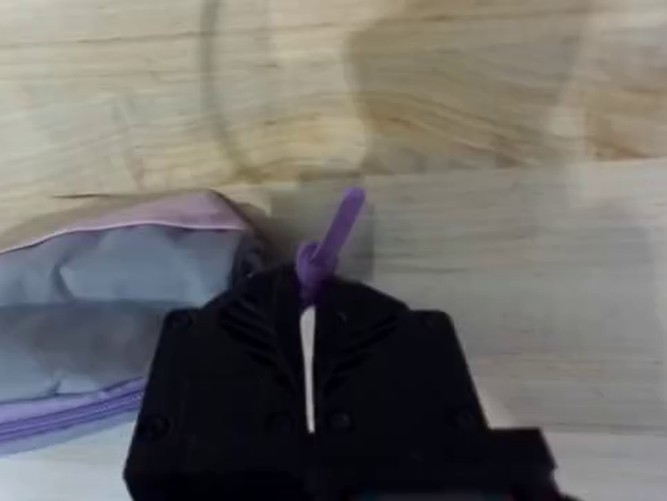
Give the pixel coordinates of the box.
The camera can't see the box from here.

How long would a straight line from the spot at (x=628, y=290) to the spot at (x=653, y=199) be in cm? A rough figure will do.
4 centimetres

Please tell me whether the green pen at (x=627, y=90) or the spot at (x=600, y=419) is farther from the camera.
I don't see any green pen in this image.

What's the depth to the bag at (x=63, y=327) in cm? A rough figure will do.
19 centimetres

